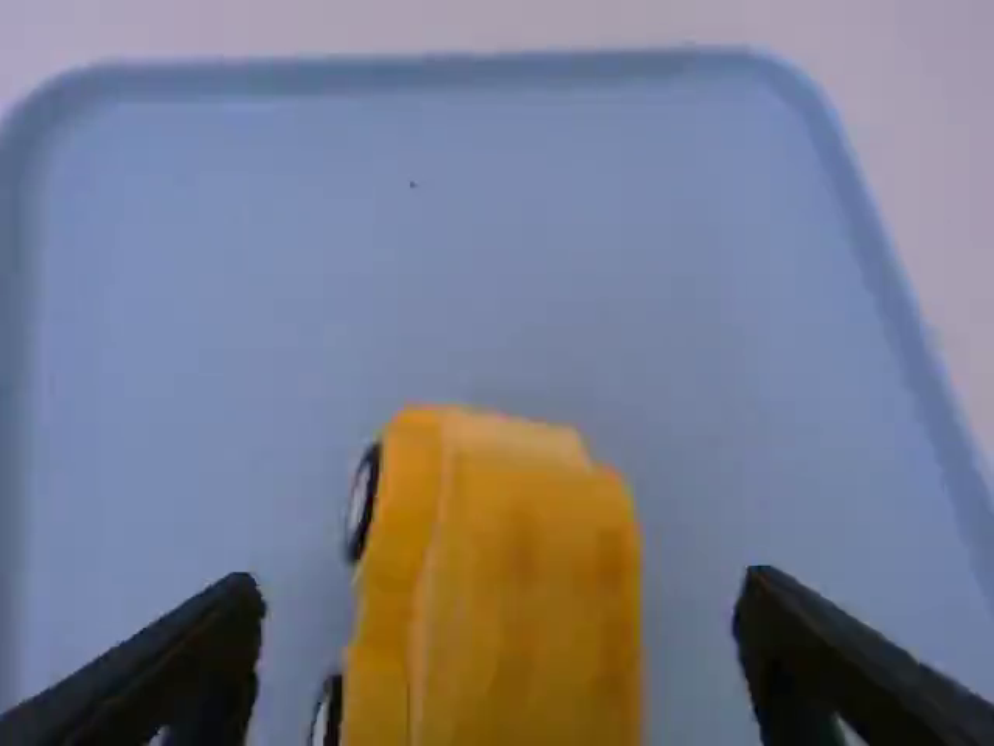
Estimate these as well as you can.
TCP delta to the blue tray seen at (542, 232) (mm; count right and up and forward as positive): 13, 28, 134
